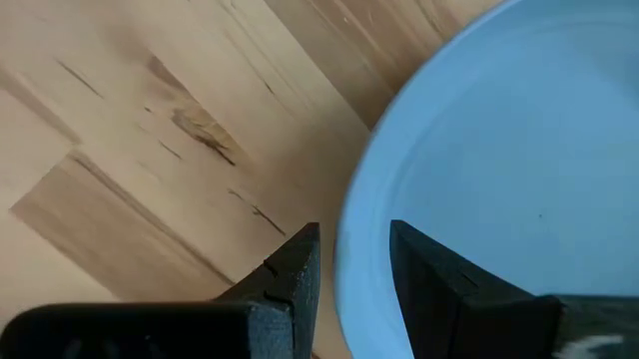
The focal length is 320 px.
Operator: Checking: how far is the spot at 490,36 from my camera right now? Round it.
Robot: 0.12 meters
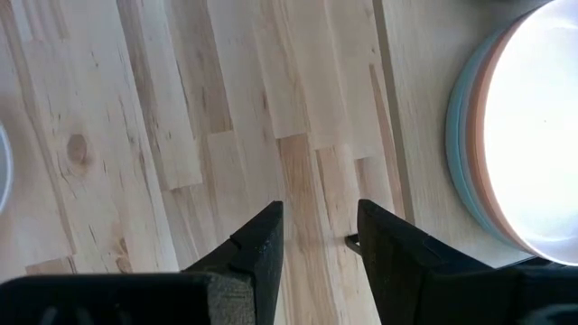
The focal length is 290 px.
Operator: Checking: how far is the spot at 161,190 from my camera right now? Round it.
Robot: 0.31 meters
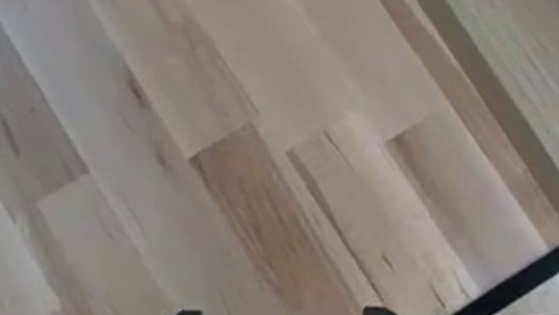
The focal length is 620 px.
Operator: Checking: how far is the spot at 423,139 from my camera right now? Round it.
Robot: 0.33 meters
